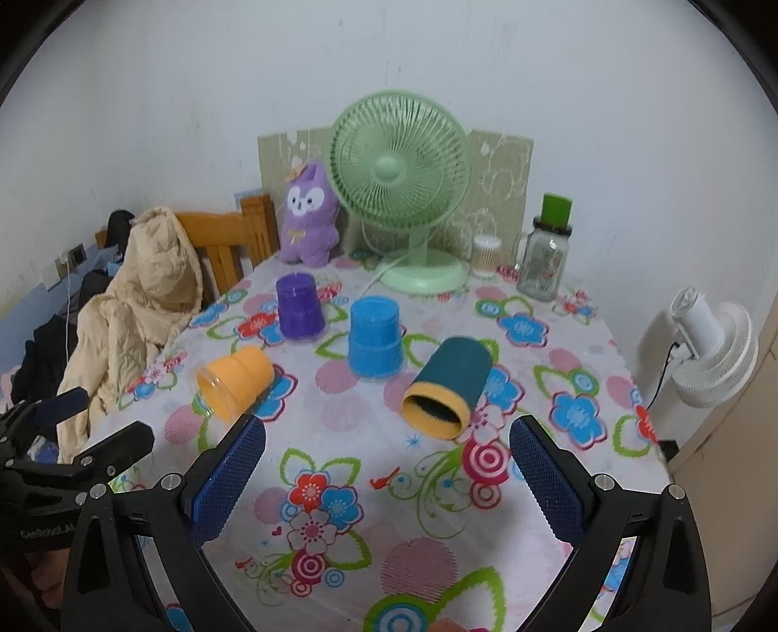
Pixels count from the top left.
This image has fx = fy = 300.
[request] Were the green lid and the orange cup seen at (x=237, y=382) swapped, would the camera then see the orange cup seen at (x=237, y=382) to the right or left of the green lid?
[reply] right
[request] If the arm is centered on the purple plush toy and needs to be centered on the green lid, does it move left or right in the camera view?
[reply] right
[request] Trimming the image upward from its lower edge, which of the purple plush toy or the orange cup seen at (x=237, y=382) is the last to be trimmed off?
[reply] the purple plush toy
[request] Suppose the orange cup seen at (x=237, y=382) stays put and the green desk fan is blown away from it. Would the green desk fan drift to the right in the photo?
[reply] yes
[request] Would the camera flash's light be weaker by the time it reached the green lid than at the orange cup seen at (x=237, y=382)?
[reply] yes
